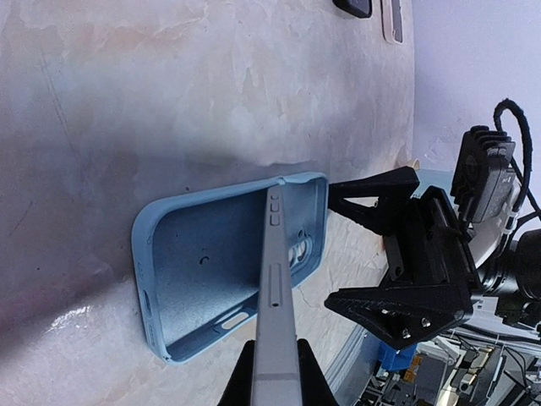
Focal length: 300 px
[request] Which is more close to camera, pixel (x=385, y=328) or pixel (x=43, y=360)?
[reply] pixel (x=43, y=360)
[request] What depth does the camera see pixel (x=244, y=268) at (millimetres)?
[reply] about 159 millimetres
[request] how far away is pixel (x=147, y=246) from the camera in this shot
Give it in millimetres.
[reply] about 101 millimetres
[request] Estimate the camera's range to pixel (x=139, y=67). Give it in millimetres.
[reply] about 92 millimetres
